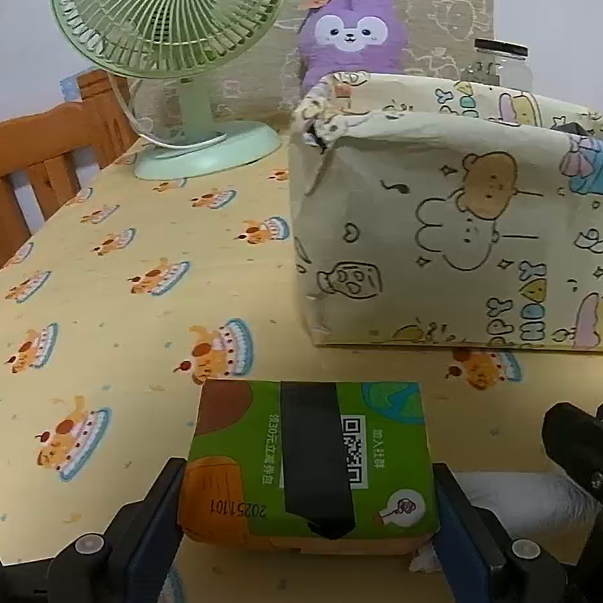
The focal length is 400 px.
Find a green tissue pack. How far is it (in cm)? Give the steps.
Position in the image: (310, 466)
Opposite edges: (187, 464), (431, 468)
Size in pixels = √((431 − 187)² + (468 − 464)²) = 244 px
Real size ≈ 6.7 cm
Distance = focal length × real size ÷ size in pixels = 400 × 6.7 ÷ 244 = 11.0 cm
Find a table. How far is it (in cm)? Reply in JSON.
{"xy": [53, 271], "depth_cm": 25.3}
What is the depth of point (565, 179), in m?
0.101
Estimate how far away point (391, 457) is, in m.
0.107
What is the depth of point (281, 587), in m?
0.106
